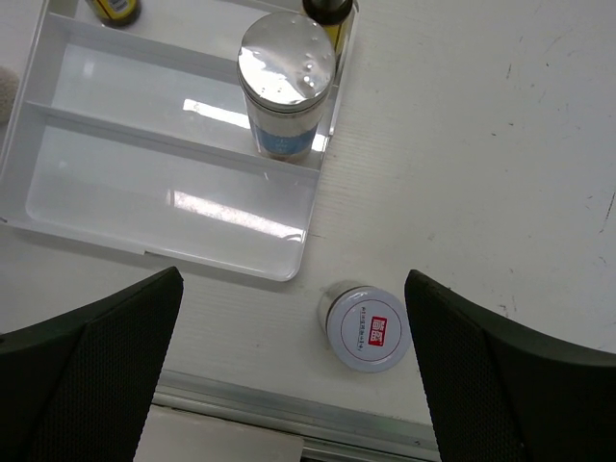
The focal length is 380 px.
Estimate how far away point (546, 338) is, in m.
0.084
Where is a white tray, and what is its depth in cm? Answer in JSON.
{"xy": [129, 153], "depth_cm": 35.7}
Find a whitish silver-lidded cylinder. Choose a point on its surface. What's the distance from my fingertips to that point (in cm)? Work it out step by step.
Where the fingertips would meet: at (292, 278), depth ≈ 14.9 cm
Whitish silver-lidded cylinder: at (285, 58), depth ≈ 21.6 cm
Forward = object depth - fingertip depth = 21.6 - 14.9 = 6.7 cm
Right of the fingertips ≈ -0.7 cm
Down from the fingertips ≈ -11.9 cm
Straight-line distance = √(forward² + right² + down²) = √(6.7² + (-0.7)² + (-11.9)²) = 13.7 cm
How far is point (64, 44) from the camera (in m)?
0.351
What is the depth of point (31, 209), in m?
0.349
